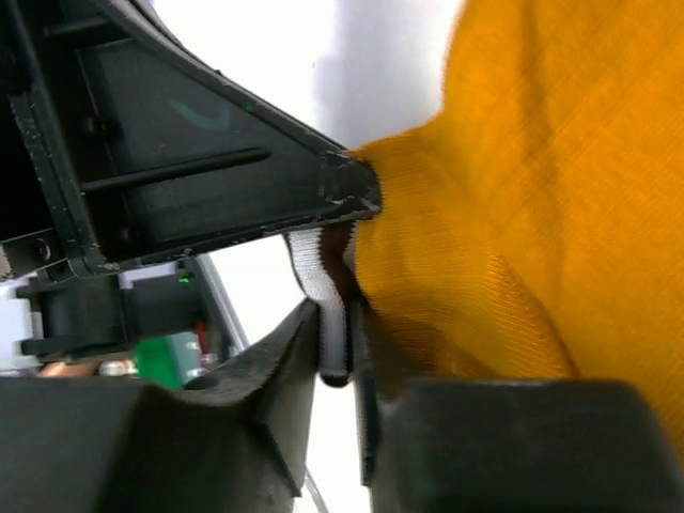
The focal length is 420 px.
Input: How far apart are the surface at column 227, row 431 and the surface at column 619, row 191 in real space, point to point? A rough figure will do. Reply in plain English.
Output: Best guess: 0.07 metres.
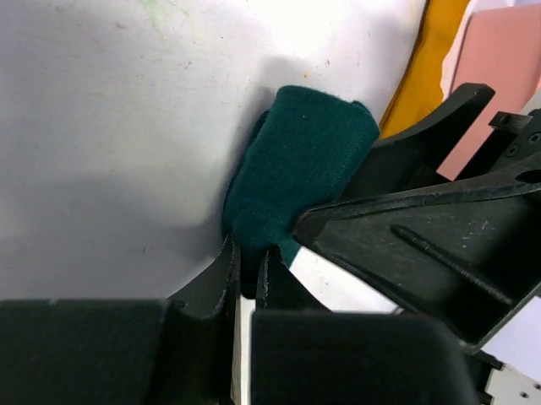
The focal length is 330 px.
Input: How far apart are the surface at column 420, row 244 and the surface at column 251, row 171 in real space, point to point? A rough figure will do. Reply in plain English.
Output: Best guess: 0.07 metres.
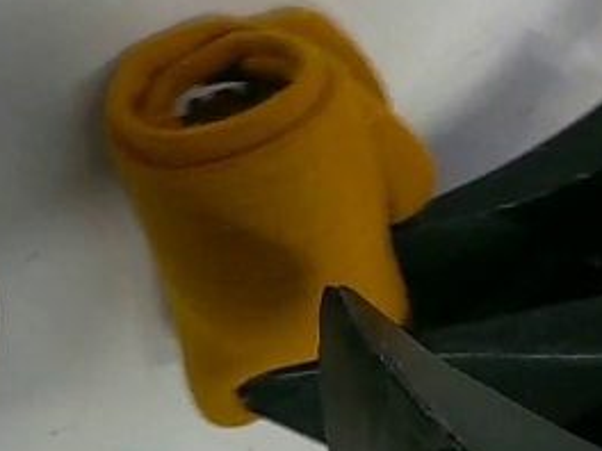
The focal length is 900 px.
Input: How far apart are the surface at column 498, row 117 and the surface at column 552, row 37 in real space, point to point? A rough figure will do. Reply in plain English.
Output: Best guess: 0.03 metres.
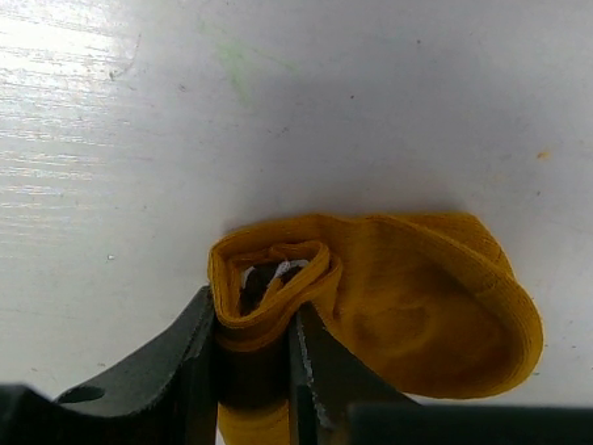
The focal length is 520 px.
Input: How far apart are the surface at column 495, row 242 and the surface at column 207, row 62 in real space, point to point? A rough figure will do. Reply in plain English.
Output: Best guess: 0.10 metres.
